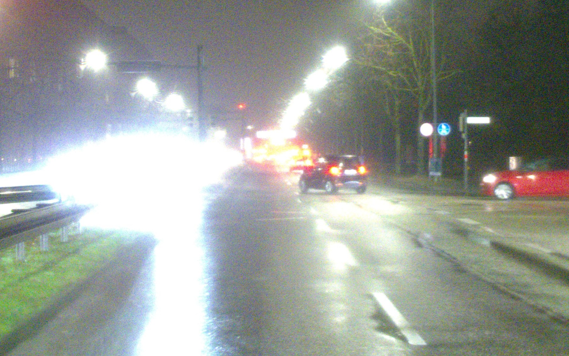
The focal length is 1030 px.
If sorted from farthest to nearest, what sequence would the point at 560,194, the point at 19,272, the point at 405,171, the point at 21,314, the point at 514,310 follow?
the point at 405,171
the point at 560,194
the point at 19,272
the point at 514,310
the point at 21,314

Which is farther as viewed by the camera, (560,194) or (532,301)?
(560,194)

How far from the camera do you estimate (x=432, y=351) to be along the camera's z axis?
8.31 metres

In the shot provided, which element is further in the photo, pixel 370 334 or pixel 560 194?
pixel 560 194

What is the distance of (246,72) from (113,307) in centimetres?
3194

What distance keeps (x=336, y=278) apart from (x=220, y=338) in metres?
4.30

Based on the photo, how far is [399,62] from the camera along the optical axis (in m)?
55.5

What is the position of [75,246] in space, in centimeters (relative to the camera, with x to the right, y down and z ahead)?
(-291, 95, 1433)

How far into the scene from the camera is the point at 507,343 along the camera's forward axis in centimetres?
867

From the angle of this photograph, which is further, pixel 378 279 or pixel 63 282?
pixel 378 279

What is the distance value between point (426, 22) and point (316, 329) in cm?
4914

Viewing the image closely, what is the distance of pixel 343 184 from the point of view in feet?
130

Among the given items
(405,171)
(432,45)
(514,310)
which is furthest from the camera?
(432,45)

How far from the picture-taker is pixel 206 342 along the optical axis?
8.69 meters

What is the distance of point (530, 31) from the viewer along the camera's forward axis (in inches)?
3042

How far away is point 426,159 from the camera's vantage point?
174 feet

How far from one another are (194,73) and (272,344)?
33.8 meters

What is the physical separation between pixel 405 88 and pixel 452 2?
6009 mm

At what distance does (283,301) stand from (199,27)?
31471 mm

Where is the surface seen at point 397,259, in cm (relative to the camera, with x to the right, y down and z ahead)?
(164, 118, 1497)

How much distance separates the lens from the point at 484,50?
175 ft

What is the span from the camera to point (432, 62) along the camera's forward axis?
190 feet

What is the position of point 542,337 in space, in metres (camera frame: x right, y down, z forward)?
(2.24, 1.38, 8.94)
